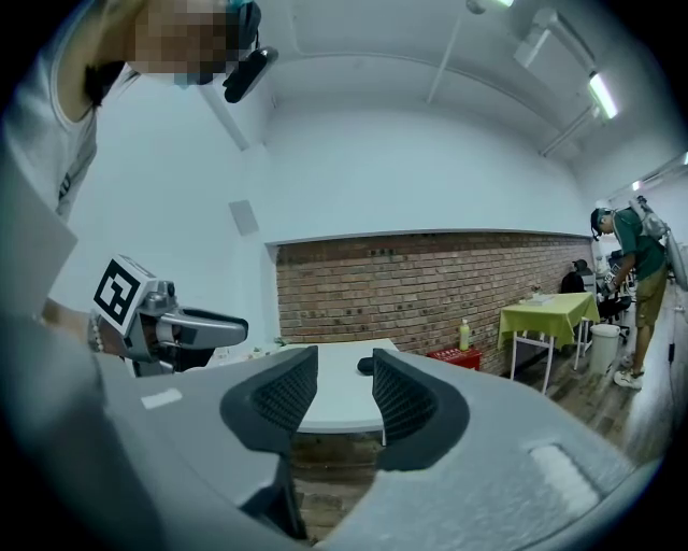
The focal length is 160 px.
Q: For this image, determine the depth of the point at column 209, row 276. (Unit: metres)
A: about 0.680 metres
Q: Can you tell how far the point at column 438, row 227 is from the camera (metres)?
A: about 1.017 metres
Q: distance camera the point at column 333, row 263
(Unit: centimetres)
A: about 114.0 centimetres
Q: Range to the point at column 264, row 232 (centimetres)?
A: about 101.5 centimetres
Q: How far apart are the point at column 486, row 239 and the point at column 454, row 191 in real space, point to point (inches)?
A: about 20.5 inches
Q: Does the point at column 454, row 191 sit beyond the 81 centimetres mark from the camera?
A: yes
